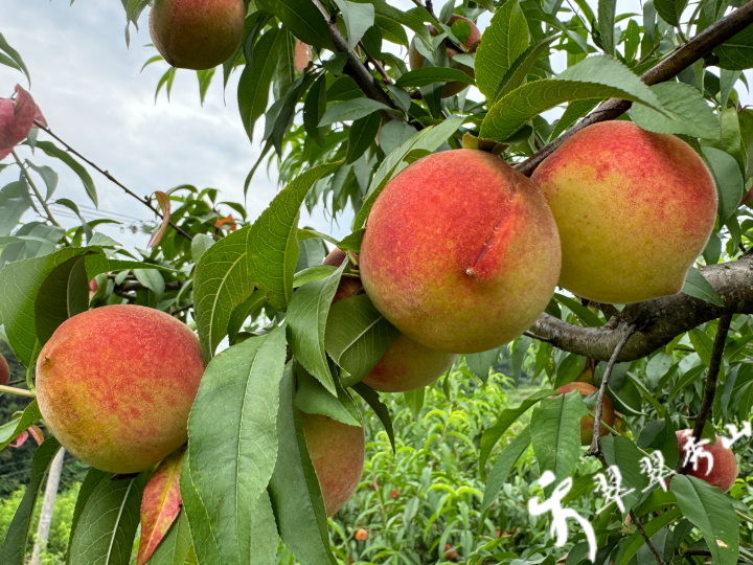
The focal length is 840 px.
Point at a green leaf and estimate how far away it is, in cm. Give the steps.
Location: (562, 91)
Endpoints: (484, 118), (637, 76)
Span in pixels = √((637 - 484)² + (118 - 76)²) = 159 px
True span ≈ 5.5 cm
Depth = focal length × true span / span in pixels = 840 × 5.5 / 159 = 29.1 cm
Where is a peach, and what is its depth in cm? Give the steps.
Location: (460, 252)
Endpoints: (448, 152), (473, 351)
Span in pixels = √((473 - 448)² + (351 - 152)²) = 201 px
True span ≈ 7.5 cm
Depth = focal length × true span / span in pixels = 840 × 7.5 / 201 = 31.3 cm
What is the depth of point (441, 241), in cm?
30.9
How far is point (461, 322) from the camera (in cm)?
31.4
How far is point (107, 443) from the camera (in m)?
0.34
